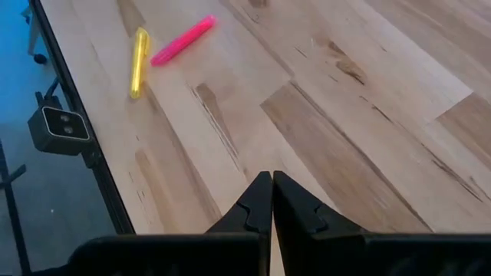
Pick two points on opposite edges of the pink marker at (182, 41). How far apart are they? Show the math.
Actual span ≈ 9.0 cm
Edge pixels: (152, 64), (215, 17)
Apparent span = √((215 - 152)² + (64 - 17)²) = 79 px
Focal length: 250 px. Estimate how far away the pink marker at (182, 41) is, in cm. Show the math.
Distance from the camera = focal length × actual span / apparent span = 250 × 9.0 / 79 = 28.5 cm
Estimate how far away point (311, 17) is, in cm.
23.7
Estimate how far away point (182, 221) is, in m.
0.242
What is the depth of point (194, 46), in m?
0.278
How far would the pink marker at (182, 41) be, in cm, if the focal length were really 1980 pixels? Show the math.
Distance from the camera = focal length × actual span / apparent span = 1980 × 9.0 / 79 = 225.6 cm
